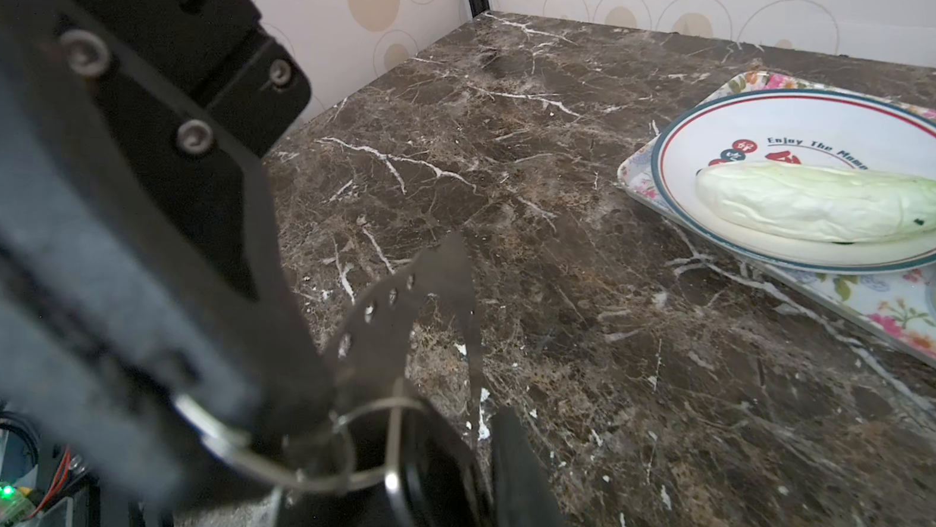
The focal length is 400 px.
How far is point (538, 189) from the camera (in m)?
0.40
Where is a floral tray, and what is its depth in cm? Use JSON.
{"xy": [883, 301], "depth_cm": 24.6}
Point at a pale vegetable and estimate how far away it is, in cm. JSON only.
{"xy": [780, 199], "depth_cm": 26.5}
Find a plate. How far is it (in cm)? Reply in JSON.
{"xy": [808, 127], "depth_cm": 34.6}
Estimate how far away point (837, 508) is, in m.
0.19
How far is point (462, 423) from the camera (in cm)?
26.7
